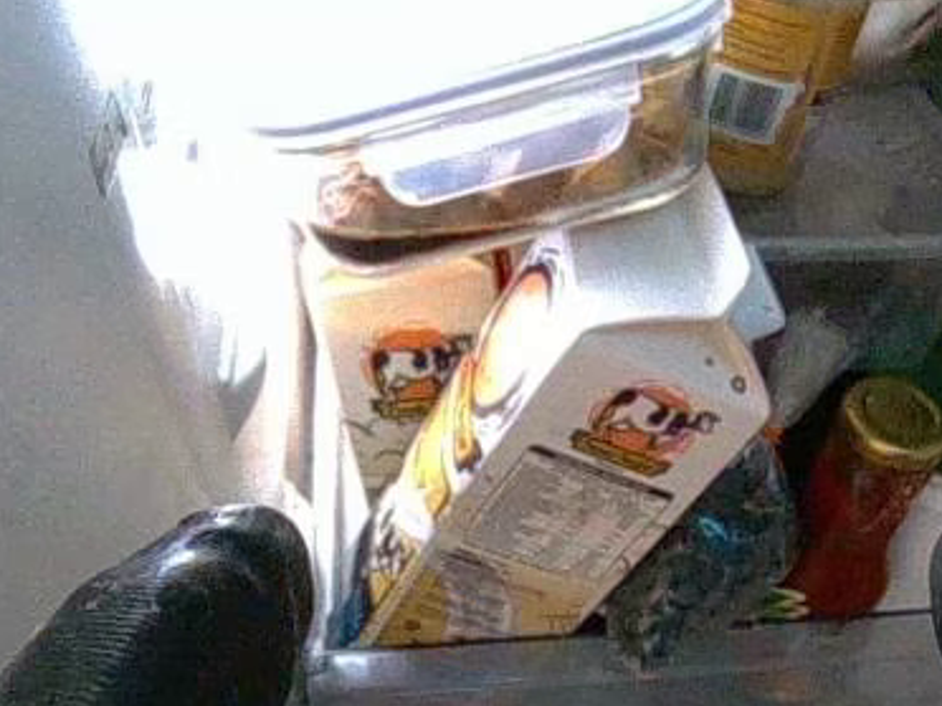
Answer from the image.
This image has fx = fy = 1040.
- On a crowded shelf, which would be easier to squeeze into a gap, the red-capped jar at [885, 446] or the milk carton at [603, 396]?
= the red-capped jar
- Which word should not go in the gap of 'in real life, the milk carton at [603, 396] is ___ than the red-capped jar at [885, 446]', bigger or smaller?
= smaller
